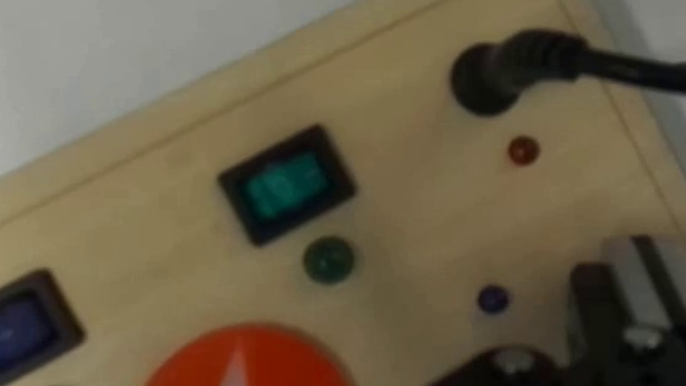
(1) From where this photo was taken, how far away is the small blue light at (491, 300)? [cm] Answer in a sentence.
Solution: I'd estimate 16.3 cm.
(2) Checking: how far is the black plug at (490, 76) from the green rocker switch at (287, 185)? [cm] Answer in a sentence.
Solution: The distance is about 4.1 cm.
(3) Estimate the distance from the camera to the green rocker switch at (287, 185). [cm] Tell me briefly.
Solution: Estimated at 16.4 cm.
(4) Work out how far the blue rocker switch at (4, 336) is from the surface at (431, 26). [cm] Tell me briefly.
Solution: Around 9.2 cm.
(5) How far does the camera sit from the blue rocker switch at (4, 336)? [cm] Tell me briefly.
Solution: Maybe 16.2 cm.
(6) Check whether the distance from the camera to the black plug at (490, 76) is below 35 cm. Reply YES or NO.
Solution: YES.
